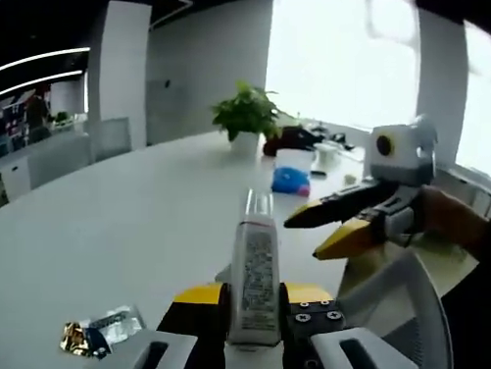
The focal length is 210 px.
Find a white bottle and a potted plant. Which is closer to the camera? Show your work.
White bottle: pixel (254, 262), depth ≈ 11.9 cm
Potted plant: pixel (245, 115), depth ≈ 90.2 cm
Compare the depths: 11.9 < 90.2
Closer: white bottle
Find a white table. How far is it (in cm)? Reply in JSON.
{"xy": [108, 237], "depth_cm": 41.6}
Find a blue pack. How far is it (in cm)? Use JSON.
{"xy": [289, 181], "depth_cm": 67.0}
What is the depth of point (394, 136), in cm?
16.8
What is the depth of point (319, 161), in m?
1.030
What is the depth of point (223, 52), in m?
2.147
